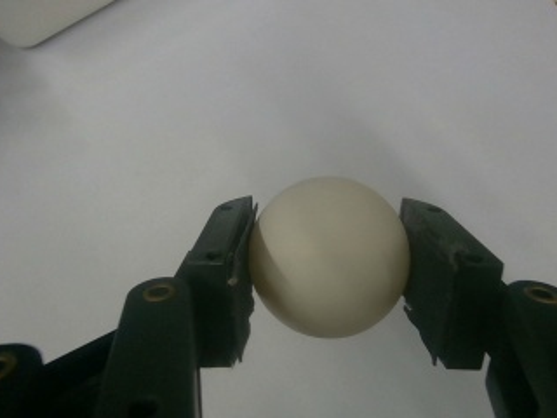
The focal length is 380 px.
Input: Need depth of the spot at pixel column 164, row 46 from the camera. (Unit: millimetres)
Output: 301 millimetres
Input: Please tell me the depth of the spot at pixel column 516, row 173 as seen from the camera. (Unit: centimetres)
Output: 25.4 centimetres
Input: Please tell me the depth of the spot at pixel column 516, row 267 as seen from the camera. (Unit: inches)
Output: 9.3 inches
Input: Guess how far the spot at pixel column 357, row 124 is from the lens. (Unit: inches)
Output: 10.7 inches
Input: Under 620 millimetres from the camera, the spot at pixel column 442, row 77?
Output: Yes
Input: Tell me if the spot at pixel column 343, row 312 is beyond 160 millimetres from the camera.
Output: No
